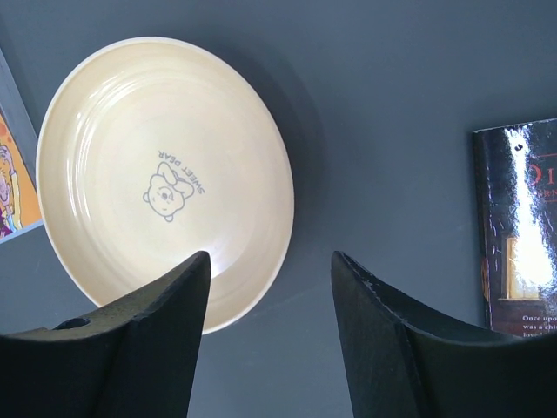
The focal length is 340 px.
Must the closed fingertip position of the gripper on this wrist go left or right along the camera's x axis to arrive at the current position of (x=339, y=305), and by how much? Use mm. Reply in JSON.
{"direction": "right", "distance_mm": 27}

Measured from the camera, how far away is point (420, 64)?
0.621ft

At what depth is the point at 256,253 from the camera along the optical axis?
0.738ft

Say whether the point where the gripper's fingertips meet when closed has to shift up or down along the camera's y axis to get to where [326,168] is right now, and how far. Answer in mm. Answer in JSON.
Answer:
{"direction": "up", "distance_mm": 47}

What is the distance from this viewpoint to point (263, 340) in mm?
250

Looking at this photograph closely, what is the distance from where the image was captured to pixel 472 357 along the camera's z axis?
4.6cm

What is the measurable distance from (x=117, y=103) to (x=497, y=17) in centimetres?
23.5

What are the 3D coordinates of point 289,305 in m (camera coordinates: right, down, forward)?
(0.008, 0.065, 0.239)

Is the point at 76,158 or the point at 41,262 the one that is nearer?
the point at 76,158

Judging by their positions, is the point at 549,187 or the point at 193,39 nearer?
the point at 549,187

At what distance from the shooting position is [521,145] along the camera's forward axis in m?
0.171

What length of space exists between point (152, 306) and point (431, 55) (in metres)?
0.190

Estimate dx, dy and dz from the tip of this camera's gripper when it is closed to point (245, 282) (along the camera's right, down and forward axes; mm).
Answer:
(-18, 27, 78)

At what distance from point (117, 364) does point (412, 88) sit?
0.195 metres

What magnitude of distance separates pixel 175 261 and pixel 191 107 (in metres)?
0.111

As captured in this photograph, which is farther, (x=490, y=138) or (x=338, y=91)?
(x=338, y=91)

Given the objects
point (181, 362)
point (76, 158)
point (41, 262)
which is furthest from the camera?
point (41, 262)

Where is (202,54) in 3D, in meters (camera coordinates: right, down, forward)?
(-0.045, -0.092, 0.199)

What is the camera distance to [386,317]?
79 mm

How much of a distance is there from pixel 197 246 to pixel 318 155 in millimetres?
107

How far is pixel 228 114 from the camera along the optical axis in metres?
0.217

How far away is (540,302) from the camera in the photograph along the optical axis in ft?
0.592

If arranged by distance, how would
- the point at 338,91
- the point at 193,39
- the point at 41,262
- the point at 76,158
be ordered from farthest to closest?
the point at 41,262
the point at 76,158
the point at 193,39
the point at 338,91

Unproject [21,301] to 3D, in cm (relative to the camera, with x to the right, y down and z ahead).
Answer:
(-24.4, 8.5, 32.0)

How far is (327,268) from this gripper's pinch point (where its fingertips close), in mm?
87

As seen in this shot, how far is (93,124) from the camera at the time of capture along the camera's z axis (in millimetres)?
242

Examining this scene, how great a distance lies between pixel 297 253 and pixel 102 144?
162 mm
